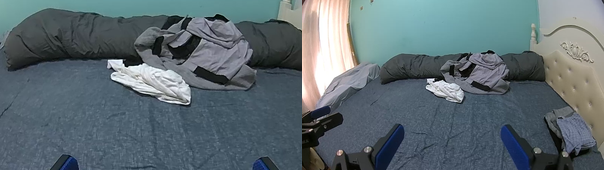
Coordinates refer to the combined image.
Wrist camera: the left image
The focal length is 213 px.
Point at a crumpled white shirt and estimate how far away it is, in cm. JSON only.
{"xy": [157, 82], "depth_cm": 81.4}
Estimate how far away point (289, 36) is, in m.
1.06
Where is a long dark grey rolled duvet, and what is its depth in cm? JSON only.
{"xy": [81, 37], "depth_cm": 99.6}
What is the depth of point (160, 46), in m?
0.99
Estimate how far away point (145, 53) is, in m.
1.01
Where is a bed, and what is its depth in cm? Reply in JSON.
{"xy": [150, 141], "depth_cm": 62.8}
